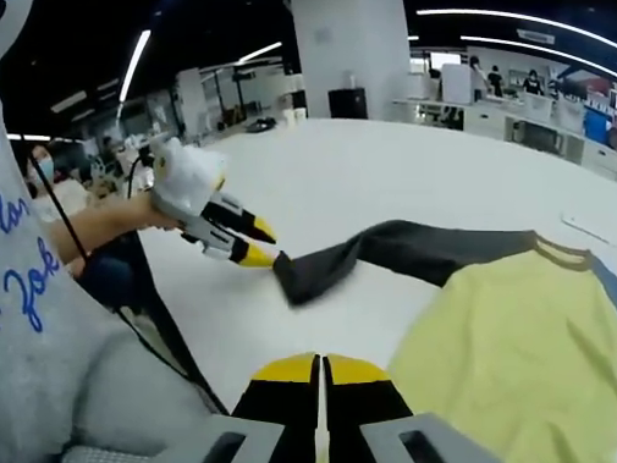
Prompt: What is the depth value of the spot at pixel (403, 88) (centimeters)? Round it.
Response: 225 centimeters.

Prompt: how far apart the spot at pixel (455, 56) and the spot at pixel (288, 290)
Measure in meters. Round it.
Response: 5.26 meters.

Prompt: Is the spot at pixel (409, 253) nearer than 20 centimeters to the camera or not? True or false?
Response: False.

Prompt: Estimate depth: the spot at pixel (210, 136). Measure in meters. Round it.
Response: 4.95 meters.

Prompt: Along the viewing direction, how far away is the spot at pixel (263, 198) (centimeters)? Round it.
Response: 57 centimeters.

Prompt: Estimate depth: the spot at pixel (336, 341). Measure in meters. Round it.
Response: 0.24 meters.

